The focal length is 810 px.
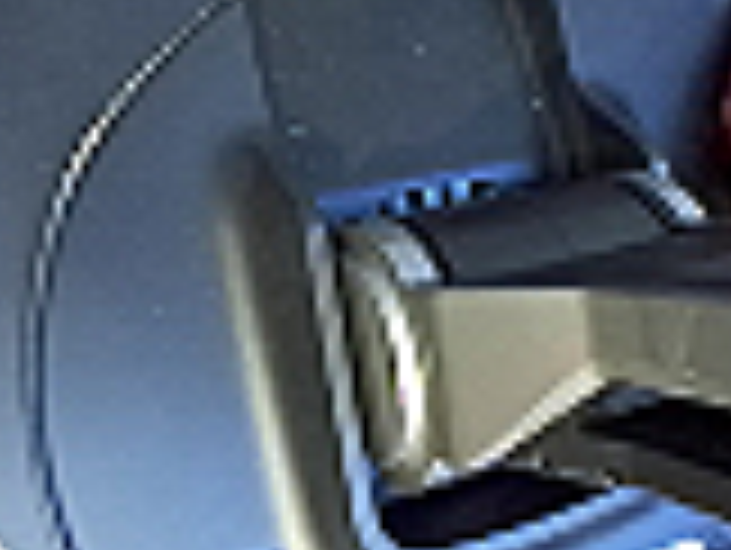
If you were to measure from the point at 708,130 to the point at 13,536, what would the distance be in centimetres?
44.9

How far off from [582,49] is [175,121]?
0.798 ft

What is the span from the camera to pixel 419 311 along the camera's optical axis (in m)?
0.347

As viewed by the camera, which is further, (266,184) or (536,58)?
(536,58)

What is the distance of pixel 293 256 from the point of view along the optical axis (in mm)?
375

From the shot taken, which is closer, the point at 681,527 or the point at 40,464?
the point at 40,464

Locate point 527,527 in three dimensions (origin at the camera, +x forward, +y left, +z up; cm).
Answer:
(42.4, -8.6, -13.3)

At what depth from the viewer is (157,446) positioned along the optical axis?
1.236ft

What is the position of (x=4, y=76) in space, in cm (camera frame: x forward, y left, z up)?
(36.4, 16.1, 8.9)

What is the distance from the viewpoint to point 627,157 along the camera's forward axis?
0.465 m

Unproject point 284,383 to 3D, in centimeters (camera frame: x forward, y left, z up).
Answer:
(39.0, 3.9, -5.2)

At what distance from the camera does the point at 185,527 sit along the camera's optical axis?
14.91 inches

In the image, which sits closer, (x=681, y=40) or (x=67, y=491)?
(x=67, y=491)

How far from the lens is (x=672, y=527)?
0.460 metres

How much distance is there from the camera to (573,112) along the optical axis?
1.576 ft

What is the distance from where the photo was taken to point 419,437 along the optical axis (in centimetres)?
35.5

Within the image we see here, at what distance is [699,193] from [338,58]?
238mm

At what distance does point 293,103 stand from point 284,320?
0.420 ft

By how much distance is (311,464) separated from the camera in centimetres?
39.0

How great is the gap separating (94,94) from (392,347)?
18.2 cm

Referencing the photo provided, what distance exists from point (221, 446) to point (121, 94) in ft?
0.566
